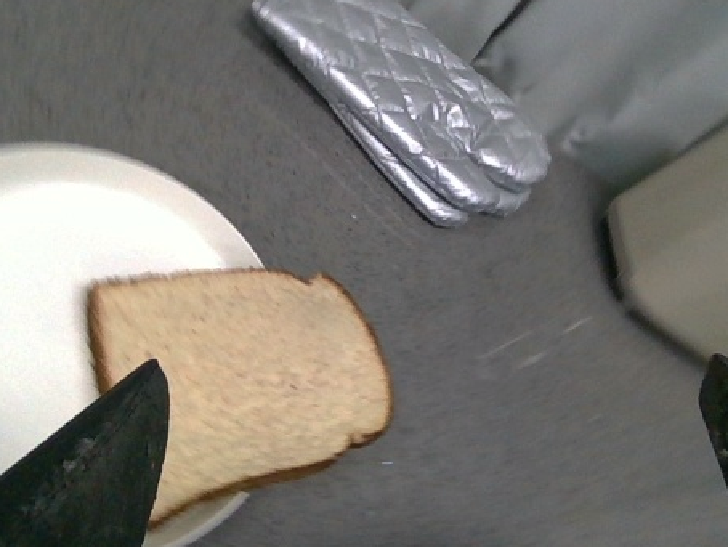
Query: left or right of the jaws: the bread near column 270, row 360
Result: left
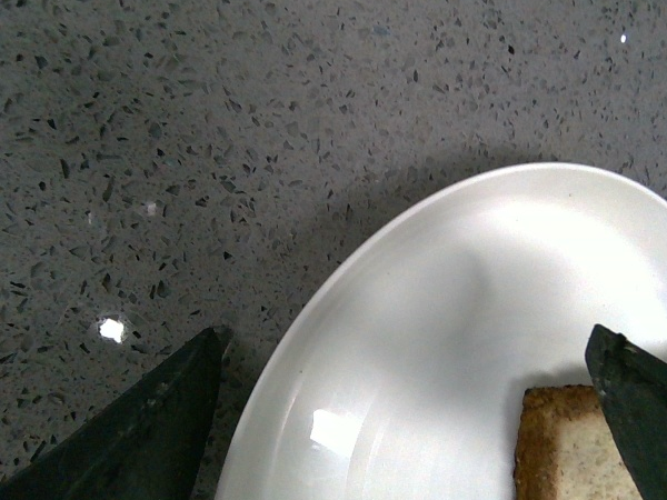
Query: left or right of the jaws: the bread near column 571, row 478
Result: right
